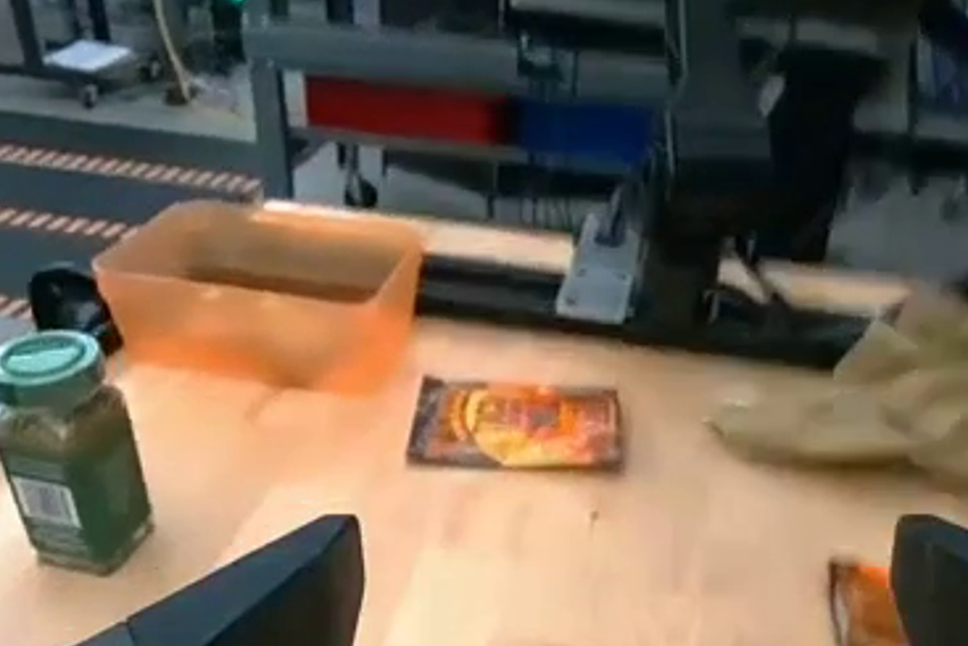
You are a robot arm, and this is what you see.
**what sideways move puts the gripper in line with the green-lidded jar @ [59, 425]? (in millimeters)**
left 216 millimeters

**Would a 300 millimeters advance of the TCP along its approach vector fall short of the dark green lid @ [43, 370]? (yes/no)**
no

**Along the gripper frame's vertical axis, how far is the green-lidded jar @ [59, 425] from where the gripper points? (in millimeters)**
down 71 millimeters

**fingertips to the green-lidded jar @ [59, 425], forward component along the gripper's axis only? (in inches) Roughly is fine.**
around 9 inches

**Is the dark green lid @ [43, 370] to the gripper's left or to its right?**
left

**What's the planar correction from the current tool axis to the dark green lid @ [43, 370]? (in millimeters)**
left 220 millimeters, down 47 millimeters

